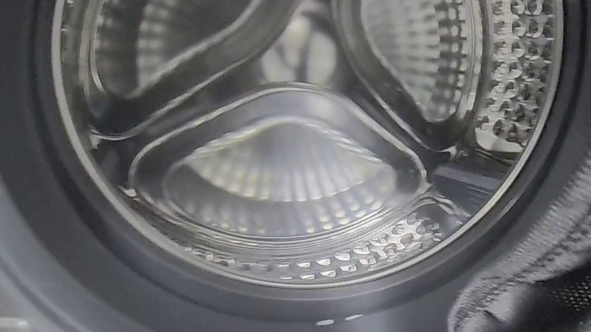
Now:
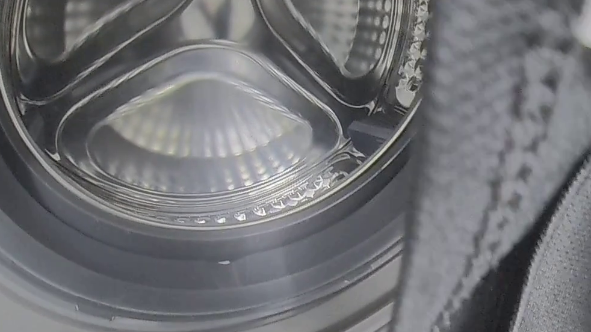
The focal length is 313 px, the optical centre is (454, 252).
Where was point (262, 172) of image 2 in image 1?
[343, 215]
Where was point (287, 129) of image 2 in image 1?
[369, 173]
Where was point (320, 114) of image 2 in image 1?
[403, 158]
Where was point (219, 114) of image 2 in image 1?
[300, 157]
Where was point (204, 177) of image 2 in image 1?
[285, 219]
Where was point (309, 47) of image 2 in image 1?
[392, 91]
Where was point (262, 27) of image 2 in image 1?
[346, 71]
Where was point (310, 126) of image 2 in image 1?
[393, 170]
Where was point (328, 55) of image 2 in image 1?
[410, 99]
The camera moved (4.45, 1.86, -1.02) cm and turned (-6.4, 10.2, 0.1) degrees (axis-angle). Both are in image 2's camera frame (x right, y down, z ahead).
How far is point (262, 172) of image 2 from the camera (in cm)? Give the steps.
Match in image 1: (343, 215)
Lens distortion: too large to triangulate
Depth ~ 40.0 cm
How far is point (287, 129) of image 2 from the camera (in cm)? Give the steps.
Match in image 1: (369, 173)
Lens distortion: too large to triangulate
Depth ~ 39.6 cm
